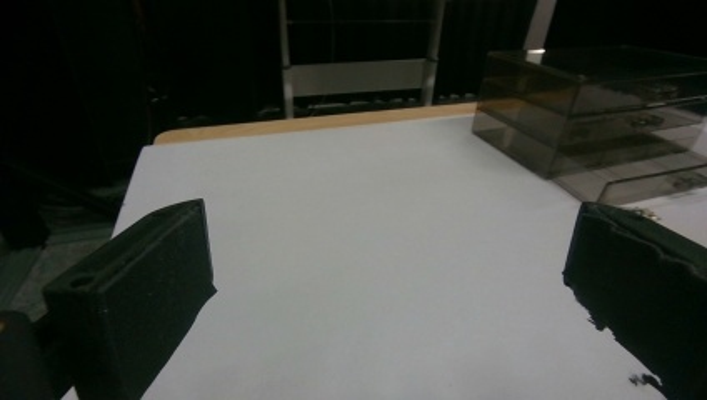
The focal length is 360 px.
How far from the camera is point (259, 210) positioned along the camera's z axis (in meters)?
0.319

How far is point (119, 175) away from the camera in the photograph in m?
1.493

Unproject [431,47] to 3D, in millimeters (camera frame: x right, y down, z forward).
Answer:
(308, -611, 1441)

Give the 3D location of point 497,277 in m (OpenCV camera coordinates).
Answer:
(0.102, 0.055, 0.256)

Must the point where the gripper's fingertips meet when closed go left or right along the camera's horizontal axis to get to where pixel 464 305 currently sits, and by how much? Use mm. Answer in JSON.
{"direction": "right", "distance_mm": 62}

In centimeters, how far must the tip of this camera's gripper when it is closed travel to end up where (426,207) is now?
22.2

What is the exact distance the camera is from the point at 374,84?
1500 millimetres

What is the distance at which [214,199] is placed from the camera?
334mm

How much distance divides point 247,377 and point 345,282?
8.6cm

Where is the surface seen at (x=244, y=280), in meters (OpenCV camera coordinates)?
(-0.076, 0.056, 0.249)

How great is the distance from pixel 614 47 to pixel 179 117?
1.512m

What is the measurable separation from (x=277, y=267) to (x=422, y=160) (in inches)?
8.55

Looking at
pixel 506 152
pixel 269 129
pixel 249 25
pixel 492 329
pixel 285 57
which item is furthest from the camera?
pixel 249 25

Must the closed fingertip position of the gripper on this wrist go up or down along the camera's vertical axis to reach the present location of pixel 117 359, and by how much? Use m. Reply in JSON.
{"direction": "down", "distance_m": 0.018}

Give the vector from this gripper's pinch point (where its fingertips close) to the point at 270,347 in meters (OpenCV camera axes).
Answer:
(-0.057, 0.077, 0.093)

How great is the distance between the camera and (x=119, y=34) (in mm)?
1248

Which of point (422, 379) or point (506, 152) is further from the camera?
point (506, 152)

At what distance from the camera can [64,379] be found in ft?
0.184

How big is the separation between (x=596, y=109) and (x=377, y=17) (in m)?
1.287

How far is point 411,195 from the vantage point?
344mm

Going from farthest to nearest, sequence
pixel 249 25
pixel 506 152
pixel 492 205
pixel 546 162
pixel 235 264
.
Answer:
1. pixel 249 25
2. pixel 506 152
3. pixel 546 162
4. pixel 492 205
5. pixel 235 264

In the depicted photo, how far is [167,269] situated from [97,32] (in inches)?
61.01

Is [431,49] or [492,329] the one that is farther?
[431,49]

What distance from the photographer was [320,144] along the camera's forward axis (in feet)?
1.436

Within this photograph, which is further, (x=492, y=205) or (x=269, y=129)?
(x=269, y=129)

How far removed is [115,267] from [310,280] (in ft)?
0.647

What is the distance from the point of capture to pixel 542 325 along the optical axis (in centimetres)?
22.2
